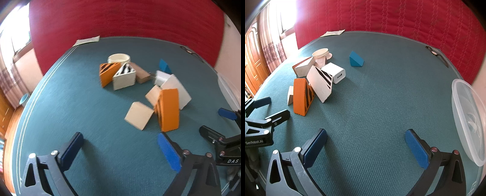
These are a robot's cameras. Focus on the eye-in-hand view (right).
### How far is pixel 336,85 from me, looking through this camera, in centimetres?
About 16.5 centimetres.

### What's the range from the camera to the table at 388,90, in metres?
About 0.158 metres.

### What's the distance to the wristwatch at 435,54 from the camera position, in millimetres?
Around 289 millimetres.

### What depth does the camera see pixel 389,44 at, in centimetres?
Roughly 30.5 centimetres from the viewpoint.

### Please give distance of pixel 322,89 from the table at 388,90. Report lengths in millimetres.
Best guess: 108 millimetres.

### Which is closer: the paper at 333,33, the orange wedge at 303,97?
The orange wedge is closer.

